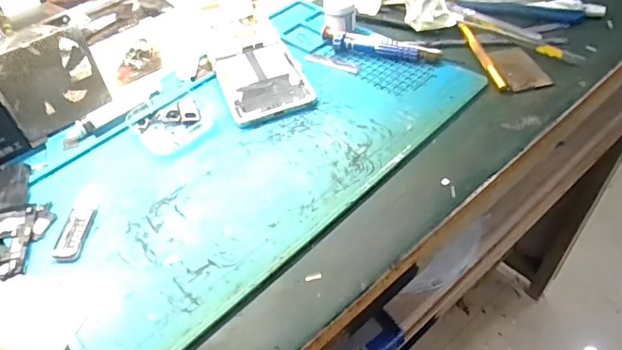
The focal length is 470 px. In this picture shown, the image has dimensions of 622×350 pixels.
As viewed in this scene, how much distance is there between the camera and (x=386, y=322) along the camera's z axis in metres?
0.422

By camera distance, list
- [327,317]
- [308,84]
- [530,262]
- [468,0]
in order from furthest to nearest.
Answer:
[530,262]
[468,0]
[308,84]
[327,317]

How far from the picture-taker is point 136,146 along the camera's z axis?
40.2 centimetres

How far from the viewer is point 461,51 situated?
0.457m

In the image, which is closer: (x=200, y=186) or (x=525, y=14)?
(x=200, y=186)

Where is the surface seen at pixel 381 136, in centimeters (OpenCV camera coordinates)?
(5.7, -3.1, 38.9)

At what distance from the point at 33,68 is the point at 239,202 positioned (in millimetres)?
204

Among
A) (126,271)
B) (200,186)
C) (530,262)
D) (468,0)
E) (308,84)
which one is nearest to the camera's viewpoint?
(126,271)

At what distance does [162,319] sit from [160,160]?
143 millimetres

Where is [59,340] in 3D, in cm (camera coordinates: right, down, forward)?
(-15.5, 10.2, 29.2)

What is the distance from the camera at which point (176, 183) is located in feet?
1.224

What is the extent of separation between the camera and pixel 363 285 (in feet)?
0.990

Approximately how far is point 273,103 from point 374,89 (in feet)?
0.309

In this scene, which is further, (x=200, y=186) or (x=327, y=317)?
(x=200, y=186)

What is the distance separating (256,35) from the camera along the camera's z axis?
19.37 inches

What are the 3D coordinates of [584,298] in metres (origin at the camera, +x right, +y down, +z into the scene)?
(0.618, 0.280, 1.070)

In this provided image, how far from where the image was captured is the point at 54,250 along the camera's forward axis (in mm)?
337

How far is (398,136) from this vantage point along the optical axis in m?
0.387

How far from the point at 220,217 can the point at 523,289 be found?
0.991 m

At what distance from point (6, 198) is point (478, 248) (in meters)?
0.429

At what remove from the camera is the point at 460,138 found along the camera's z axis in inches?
15.01

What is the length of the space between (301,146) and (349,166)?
4.5 cm

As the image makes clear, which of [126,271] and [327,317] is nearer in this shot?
[327,317]
